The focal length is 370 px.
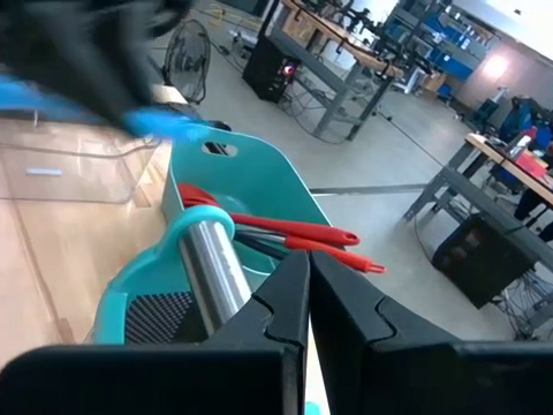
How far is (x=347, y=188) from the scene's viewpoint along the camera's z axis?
2961 mm

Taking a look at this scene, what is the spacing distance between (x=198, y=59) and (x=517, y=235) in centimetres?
244.6

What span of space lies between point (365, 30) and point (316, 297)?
3.868 m

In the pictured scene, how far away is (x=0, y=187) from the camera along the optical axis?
444mm

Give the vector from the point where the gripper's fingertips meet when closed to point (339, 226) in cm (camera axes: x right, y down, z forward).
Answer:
(40.6, 10.8, 238.5)

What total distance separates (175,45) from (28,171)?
215.0cm

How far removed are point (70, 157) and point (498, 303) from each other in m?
3.013

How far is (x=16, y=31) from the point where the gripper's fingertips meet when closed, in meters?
0.199

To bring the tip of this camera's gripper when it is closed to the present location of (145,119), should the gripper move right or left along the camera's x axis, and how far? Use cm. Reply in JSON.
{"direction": "left", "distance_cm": 9.0}

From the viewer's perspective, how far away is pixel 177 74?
248.1cm

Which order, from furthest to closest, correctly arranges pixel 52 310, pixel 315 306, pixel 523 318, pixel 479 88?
pixel 479 88 > pixel 523 318 > pixel 52 310 > pixel 315 306

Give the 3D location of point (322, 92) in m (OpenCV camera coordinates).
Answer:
(0.433, -1.092, 3.554)

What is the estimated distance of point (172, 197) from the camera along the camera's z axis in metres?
0.502

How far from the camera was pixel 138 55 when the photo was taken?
223mm

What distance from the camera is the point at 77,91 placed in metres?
0.215

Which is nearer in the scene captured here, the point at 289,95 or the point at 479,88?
the point at 289,95

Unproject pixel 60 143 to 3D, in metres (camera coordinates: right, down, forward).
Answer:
(-0.320, -0.095, 0.553)

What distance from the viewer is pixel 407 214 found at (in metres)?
3.050

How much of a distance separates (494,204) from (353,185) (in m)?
1.034

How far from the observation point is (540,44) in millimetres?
4568

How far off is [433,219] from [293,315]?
3536 mm

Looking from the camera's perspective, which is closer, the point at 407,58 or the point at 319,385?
the point at 319,385

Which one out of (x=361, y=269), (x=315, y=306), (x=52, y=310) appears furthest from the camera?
(x=361, y=269)

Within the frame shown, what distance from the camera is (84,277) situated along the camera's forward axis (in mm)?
409

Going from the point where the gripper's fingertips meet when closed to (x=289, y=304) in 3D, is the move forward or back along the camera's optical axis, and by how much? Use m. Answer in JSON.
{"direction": "back", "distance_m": 0.037}

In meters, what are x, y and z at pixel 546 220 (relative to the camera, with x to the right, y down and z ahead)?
(2.373, 0.117, 3.238)

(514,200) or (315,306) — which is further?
(514,200)
